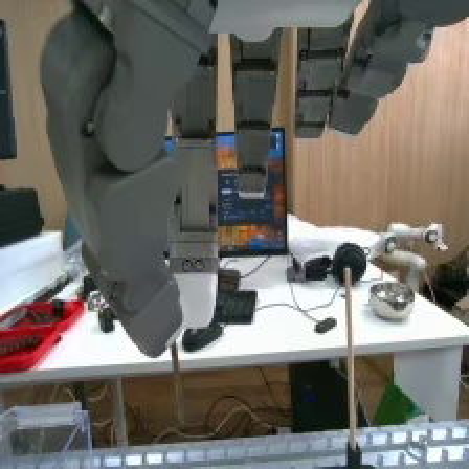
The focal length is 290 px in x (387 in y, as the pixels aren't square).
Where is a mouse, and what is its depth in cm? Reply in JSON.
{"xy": [193, 340], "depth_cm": 65.6}
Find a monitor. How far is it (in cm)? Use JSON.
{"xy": [246, 227], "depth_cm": 97.5}
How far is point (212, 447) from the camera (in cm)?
34.6
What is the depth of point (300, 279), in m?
1.009
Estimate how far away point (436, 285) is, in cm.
268.1
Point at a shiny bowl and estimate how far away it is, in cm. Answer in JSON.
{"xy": [388, 300], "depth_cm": 73.3}
